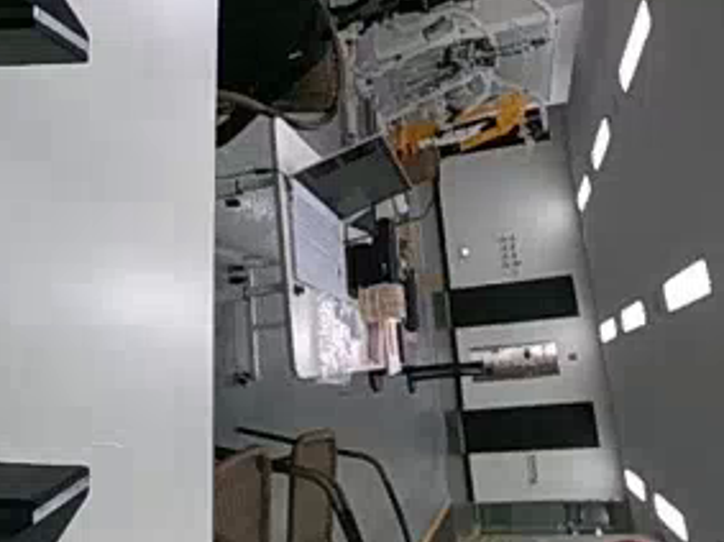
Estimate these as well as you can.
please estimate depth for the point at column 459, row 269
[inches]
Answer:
385 in
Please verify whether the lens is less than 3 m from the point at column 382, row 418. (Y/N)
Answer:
N
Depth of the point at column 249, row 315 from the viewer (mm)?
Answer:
2494 mm
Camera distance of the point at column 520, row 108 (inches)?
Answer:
247 in
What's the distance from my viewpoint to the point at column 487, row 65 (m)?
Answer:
4.17 m
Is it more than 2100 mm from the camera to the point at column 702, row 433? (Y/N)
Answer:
Y
